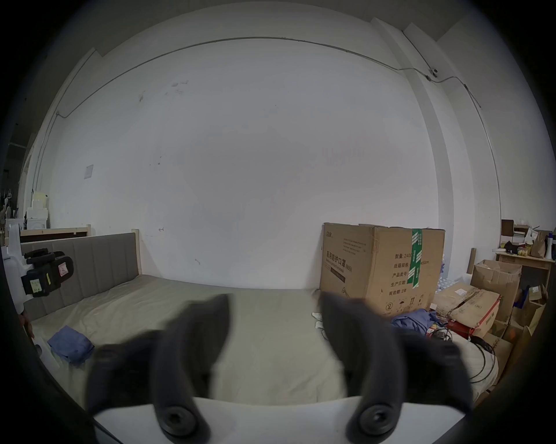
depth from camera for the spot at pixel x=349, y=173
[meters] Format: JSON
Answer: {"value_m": 1.166}
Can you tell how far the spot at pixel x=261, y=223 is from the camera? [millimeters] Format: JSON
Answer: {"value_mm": 1143}
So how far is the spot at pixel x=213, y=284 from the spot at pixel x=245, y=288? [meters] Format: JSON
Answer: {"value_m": 0.249}
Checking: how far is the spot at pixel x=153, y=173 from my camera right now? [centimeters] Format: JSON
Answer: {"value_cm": 108.7}
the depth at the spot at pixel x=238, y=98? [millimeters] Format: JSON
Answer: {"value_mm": 1117}
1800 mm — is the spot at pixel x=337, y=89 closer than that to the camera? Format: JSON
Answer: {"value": true}
